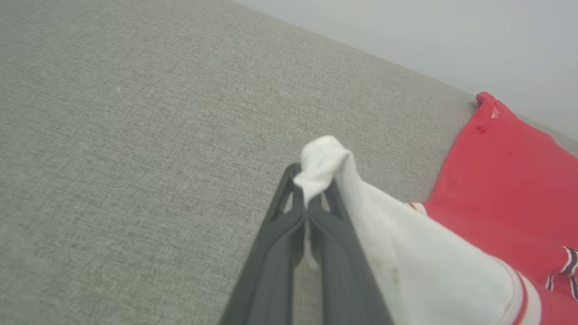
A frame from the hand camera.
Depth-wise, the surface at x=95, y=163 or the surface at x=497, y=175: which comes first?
The surface at x=95, y=163

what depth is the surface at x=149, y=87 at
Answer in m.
0.234 m

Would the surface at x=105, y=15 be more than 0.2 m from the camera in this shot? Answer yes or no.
Yes

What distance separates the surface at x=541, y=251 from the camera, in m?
0.211 m

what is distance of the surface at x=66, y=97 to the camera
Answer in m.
0.210 m

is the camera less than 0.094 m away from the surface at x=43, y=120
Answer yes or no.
No

